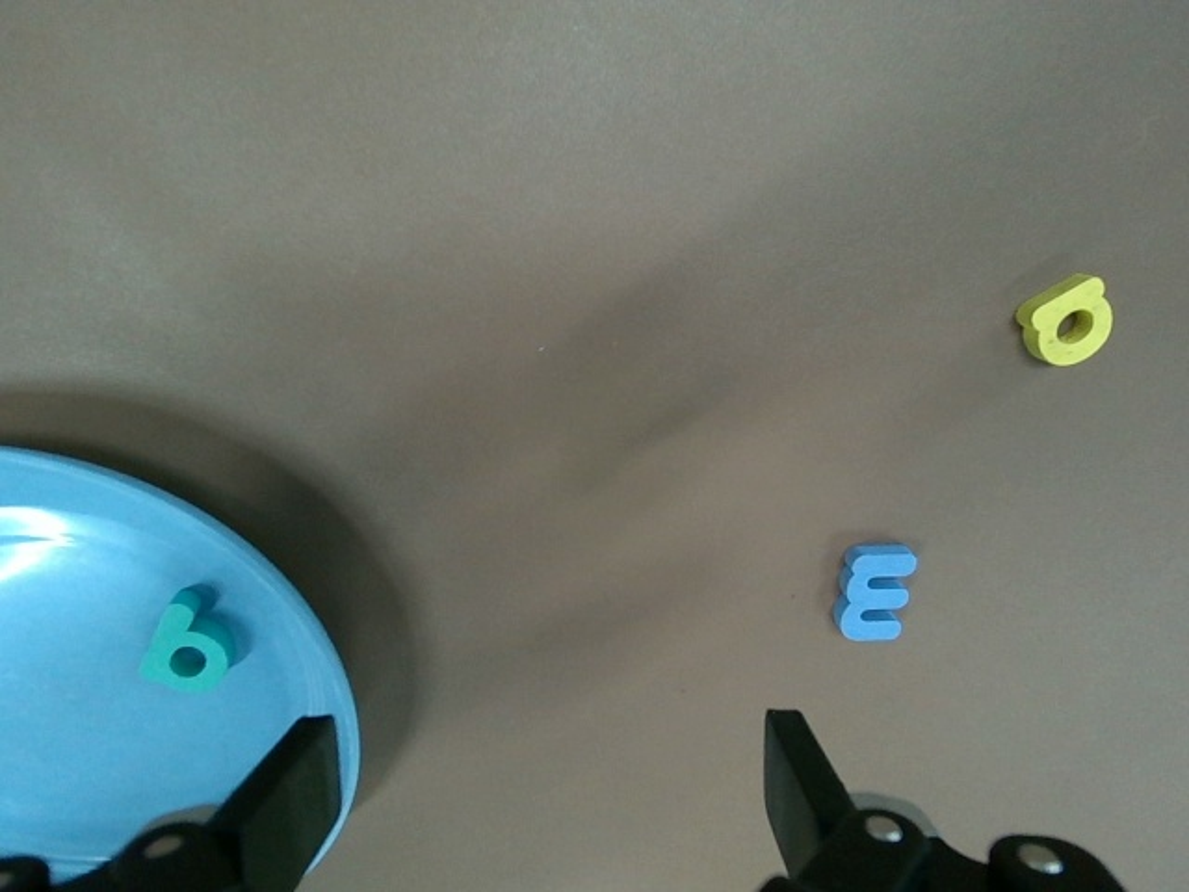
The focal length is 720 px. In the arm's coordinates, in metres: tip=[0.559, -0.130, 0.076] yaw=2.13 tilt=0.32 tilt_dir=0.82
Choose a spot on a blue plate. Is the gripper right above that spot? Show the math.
Blue plate: pixel (108, 747)
Going straight down, the gripper lands at: (547, 544)
Error right in the picture ≈ -0.157 m
Error up in the picture ≈ -0.068 m
Picture right, in the arm's axes = (cos(yaw), sin(yaw)) = (cos(2.13), sin(2.13)) = (-0.531, 0.848)
Picture up, in the arm's axes = (-sin(yaw), cos(yaw)) = (-0.848, -0.531)
Move = error right × picture right + error up × picture up = -0.157 × (-0.531, 0.848) + (-0.068) × (-0.848, -0.531) = (0.141, -0.097) m
New position = tip + move = (0.559, -0.130) + (0.141, -0.097) = (0.700, -0.227) m
Length of the move = √(0.141² + (-0.097)²) = 0.171 m
Lined up (within 0.02 m)? 0.171 ≥ 0.02, so no
